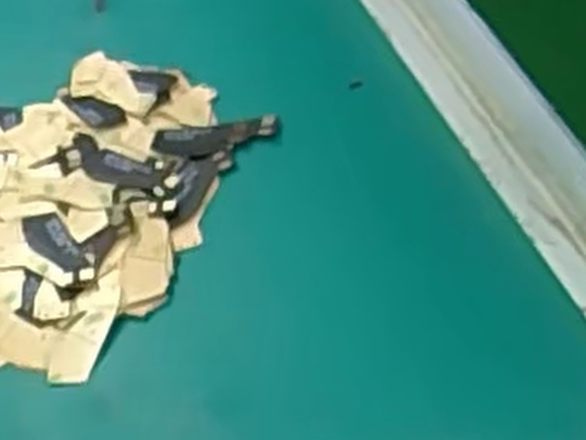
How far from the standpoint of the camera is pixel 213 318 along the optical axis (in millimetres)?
363

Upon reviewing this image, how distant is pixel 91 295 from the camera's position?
36.2cm

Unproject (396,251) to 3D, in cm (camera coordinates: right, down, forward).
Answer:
(3.5, 1.1, 36.9)

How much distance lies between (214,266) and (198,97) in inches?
3.04

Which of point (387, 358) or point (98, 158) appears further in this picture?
point (98, 158)

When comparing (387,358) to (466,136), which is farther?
(466,136)

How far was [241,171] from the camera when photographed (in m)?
0.40

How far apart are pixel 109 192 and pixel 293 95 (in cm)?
8.1

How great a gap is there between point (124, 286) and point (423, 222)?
0.344ft

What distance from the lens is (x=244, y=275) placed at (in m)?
0.37

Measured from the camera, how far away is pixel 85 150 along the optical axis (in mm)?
403

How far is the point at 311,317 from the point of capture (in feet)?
1.18

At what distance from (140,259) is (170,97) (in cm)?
7.6

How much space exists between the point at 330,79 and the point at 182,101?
58mm

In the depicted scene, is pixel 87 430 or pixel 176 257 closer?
pixel 87 430

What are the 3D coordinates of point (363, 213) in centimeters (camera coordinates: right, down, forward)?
(2.5, -0.2, 37.9)

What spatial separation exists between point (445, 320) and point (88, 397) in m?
0.12

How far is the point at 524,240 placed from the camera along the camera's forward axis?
36.6cm

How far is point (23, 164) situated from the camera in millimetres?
401

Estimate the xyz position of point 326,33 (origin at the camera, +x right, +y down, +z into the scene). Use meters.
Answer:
(0.013, -0.075, 0.432)

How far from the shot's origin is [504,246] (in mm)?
365
